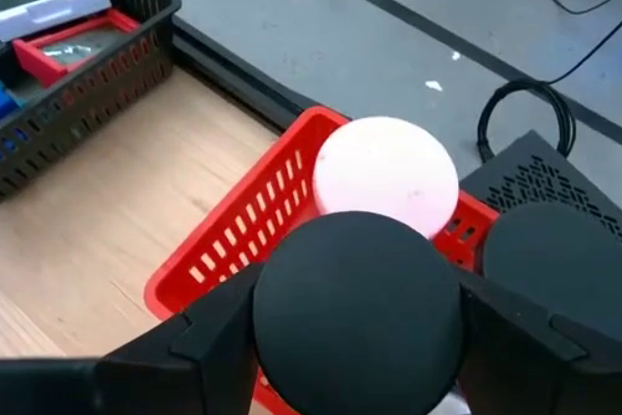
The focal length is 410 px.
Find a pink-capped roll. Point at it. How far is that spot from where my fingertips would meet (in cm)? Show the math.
Where the fingertips would meet: pixel (349, 279), depth ~ 10.9 cm
Pink-capped roll: pixel (385, 169), depth ~ 12.4 cm
Forward = object depth - fingertip depth = 12.4 - 10.9 = 1.5 cm
Right of the fingertips ~ 1.3 cm
Down from the fingertips ~ -3.1 cm
Straight-line distance = sqrt(forward**2 + right**2 + down**2) = sqrt(1.5**2 + 1.3**2 + (-3.1)**2) = 3.7 cm
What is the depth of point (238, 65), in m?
0.247
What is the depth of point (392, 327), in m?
0.081
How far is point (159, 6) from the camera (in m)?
0.231
